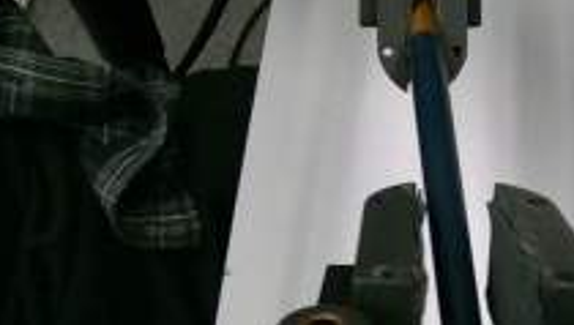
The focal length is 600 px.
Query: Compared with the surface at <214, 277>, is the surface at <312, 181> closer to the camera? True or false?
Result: true
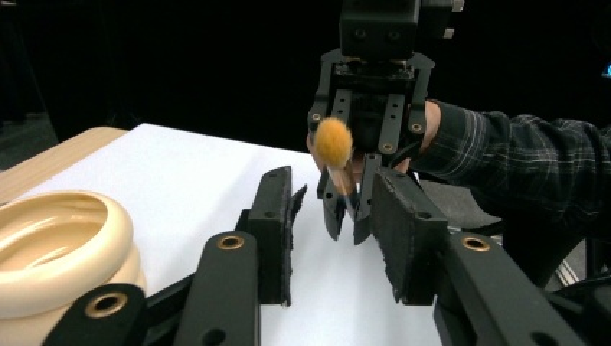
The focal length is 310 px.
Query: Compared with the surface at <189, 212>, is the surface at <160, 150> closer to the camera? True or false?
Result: false
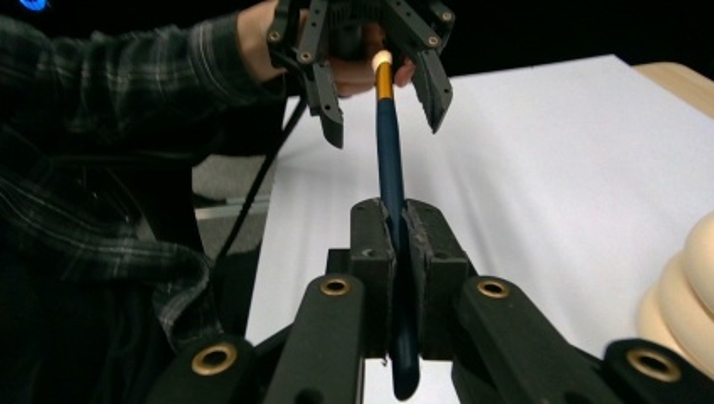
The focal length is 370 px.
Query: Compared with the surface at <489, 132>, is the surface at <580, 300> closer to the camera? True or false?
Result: true
